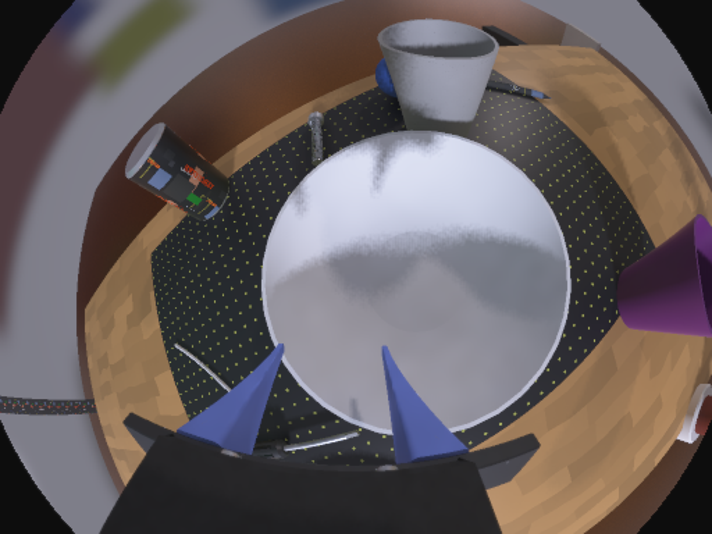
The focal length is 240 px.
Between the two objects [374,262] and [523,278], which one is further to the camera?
[374,262]

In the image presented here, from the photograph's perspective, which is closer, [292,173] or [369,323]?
[369,323]

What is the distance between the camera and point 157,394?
0.217 meters

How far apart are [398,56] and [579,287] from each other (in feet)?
0.760

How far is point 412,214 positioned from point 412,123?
0.087 meters

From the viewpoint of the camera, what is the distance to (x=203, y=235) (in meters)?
0.251

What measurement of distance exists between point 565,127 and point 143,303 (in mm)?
623

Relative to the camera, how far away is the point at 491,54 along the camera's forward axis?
96mm

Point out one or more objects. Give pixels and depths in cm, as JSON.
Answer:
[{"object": "bowl", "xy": [416, 278], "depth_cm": 17.9}, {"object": "cup", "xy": [438, 79], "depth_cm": 12.0}, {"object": "pen", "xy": [516, 89], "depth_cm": 20.0}, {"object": "screwdriver", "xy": [282, 448], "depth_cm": 15.8}, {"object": "bolt", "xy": [316, 138], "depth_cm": 22.7}, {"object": "can", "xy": [177, 173], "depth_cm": 17.8}]

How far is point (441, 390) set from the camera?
13.6 centimetres

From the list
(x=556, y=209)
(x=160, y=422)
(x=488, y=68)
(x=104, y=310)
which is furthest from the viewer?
(x=104, y=310)

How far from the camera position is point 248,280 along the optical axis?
219mm

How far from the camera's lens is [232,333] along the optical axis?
0.209 metres

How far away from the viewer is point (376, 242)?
0.634ft

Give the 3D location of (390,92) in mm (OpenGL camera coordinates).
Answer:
(38, 194, -217)

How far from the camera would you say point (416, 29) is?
133mm

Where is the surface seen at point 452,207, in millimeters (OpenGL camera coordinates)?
(77, 47, -178)

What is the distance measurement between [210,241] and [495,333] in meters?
0.296
